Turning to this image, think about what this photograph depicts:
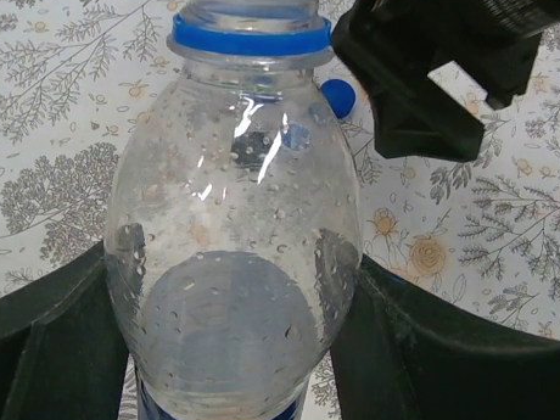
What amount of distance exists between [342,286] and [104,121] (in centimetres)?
29.1

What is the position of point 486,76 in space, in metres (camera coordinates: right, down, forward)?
(0.099, -0.065, 0.235)

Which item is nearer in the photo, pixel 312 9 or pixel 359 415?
pixel 312 9

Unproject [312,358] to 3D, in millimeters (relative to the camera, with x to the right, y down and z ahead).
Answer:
(7, 31, 102)

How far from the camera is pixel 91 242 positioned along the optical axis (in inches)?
12.31

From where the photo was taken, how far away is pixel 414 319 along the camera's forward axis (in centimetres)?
8.4

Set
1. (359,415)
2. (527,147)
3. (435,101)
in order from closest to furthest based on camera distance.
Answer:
(359,415)
(435,101)
(527,147)

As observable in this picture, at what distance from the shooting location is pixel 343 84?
378mm

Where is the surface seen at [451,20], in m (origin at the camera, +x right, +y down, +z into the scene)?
(0.079, -0.088, 0.223)

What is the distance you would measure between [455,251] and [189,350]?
0.309m

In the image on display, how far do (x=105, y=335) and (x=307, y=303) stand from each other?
0.047 metres

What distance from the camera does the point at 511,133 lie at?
1.345 ft

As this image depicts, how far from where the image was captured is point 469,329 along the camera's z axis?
0.261 feet

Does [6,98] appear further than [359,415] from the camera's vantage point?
Yes

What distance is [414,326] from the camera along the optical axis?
8.0 cm

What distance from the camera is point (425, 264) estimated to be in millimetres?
357

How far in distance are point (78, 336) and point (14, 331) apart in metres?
0.020

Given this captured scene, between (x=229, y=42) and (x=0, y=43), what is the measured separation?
0.353 m

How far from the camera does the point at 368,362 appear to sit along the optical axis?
9.7 centimetres

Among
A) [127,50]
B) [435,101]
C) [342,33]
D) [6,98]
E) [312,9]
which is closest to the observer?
[312,9]

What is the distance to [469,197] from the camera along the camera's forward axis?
0.382 metres

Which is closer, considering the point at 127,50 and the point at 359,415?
the point at 359,415
